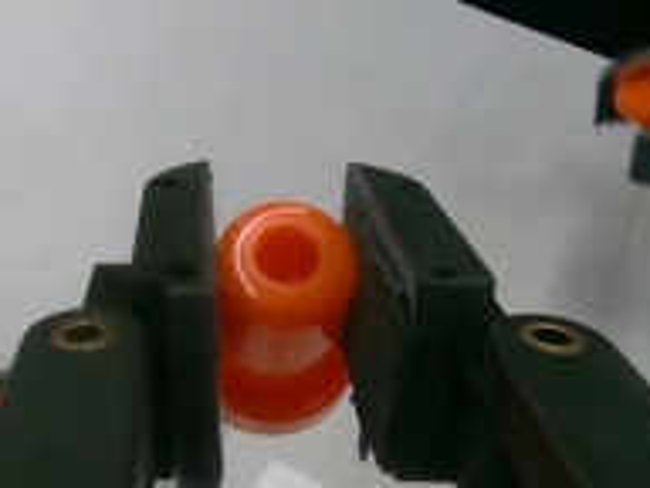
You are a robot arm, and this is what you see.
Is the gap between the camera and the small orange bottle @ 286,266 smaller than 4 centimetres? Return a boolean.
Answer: false
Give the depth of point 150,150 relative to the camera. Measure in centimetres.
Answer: 30.3 centimetres
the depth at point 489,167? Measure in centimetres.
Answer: 35.3 centimetres
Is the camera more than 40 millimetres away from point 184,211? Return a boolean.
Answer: true
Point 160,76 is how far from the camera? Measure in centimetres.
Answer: 34.4 centimetres
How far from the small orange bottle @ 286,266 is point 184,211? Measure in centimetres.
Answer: 1.9 centimetres
